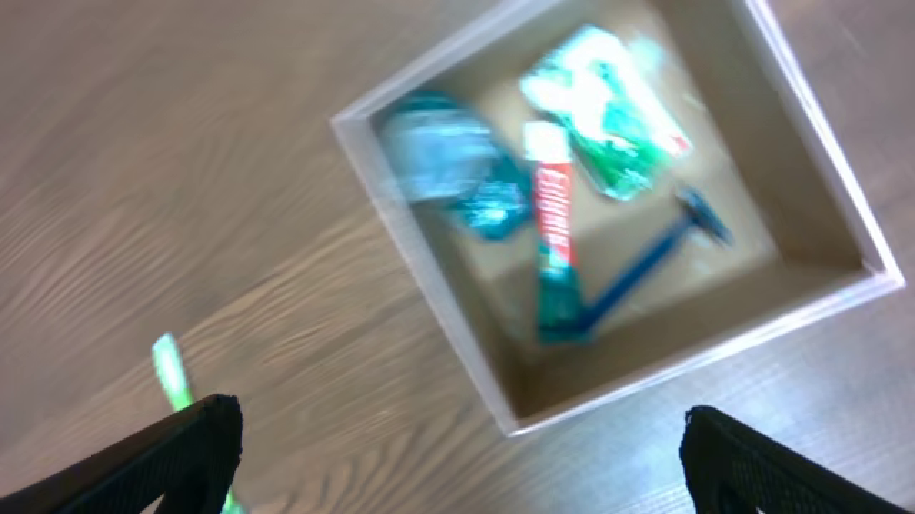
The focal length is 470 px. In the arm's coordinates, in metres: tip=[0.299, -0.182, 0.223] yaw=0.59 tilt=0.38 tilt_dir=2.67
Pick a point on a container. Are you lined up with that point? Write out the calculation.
Container: pixel (808, 264)
Spot straight below the gripper: (522, 265)
Gap right in the image ≈ 0.156 m
Gap up in the image ≈ 0.012 m
Image right, in the arm's axes = (cos(yaw), sin(yaw)) = (cos(0.59), sin(0.59)) = (0.831, 0.556)
Image up, in the arm's axes = (-sin(yaw), cos(yaw)) = (-0.556, 0.831)
Move = gap right × image right + gap up × image up = 0.156 × (0.831, 0.556) + 0.012 × (-0.556, 0.831) = (0.123, 0.097) m
Goal = tip + move = (0.299, -0.182) + (0.123, 0.097) = (0.422, -0.085) m
Distance to move = √(0.123² + 0.097²) = 0.157 m
Lined up (within 0.02 m)? 0.157 ≥ 0.02, so no
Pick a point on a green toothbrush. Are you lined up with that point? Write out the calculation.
Green toothbrush: pixel (166, 356)
Spot straight below the gripper: (522, 265)
Gap right in the image ≈ -0.299 m
Gap up in the image ≈ -0.090 m
Image right, in the arm's axes = (cos(yaw), sin(yaw)) = (cos(0.59), sin(0.59)) = (0.831, 0.556)
Image up, in the arm's axes = (-sin(yaw), cos(yaw)) = (-0.556, 0.831)
Move = gap right × image right + gap up × image up = -0.299 × (0.831, 0.556) + (-0.090) × (-0.556, 0.831) = (-0.198, -0.241) m
Goal = tip + move = (0.299, -0.182) + (-0.198, -0.241) = (0.101, -0.423) m
Distance to move = √((-0.198)² + (-0.241)²) = 0.312 m
Lined up (within 0.02 m)? 0.312 ≥ 0.02, so no
